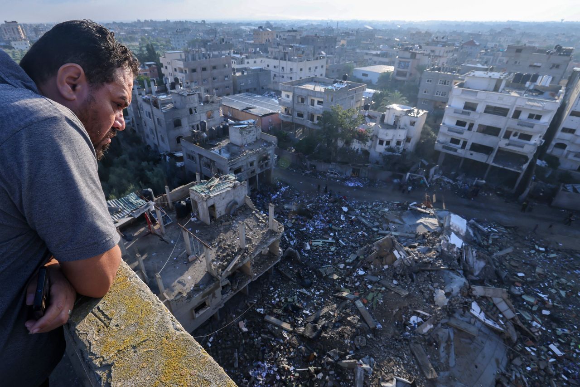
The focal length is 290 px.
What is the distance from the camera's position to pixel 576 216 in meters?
22.6

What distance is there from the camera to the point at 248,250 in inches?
527

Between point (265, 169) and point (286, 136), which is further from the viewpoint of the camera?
point (286, 136)

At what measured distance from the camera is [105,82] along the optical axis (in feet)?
7.25

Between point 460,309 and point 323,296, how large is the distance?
22.5 feet

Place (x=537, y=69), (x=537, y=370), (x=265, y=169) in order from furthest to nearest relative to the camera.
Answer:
(x=537, y=69) > (x=265, y=169) > (x=537, y=370)

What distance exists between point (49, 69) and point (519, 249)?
2454 centimetres

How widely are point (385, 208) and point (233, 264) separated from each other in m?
14.5

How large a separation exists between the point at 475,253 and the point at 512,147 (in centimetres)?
1320

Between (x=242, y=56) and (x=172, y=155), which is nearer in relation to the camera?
(x=172, y=155)

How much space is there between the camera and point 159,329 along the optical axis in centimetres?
218

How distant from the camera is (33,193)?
1478mm

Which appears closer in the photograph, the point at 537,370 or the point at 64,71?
the point at 64,71

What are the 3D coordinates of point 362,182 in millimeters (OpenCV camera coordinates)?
(6704, -1044, 26422)

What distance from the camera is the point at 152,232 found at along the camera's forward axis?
45.9ft

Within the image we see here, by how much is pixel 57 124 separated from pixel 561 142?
36127mm

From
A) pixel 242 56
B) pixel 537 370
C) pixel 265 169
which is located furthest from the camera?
pixel 242 56

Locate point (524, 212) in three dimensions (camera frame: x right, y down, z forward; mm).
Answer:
(18917, 1496, 23078)

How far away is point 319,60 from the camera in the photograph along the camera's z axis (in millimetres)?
48344

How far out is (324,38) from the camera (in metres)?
79.6

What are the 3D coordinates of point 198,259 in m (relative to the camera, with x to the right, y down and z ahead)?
(-4.08, 2.96, 12.82)

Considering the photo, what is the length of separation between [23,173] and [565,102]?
4475 centimetres

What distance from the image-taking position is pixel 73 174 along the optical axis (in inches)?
60.1
